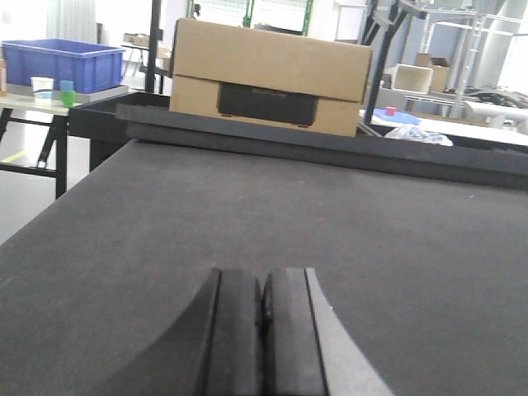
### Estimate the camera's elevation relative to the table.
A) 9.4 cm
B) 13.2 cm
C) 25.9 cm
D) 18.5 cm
C)

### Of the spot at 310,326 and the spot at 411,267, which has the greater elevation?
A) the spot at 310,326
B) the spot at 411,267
A)

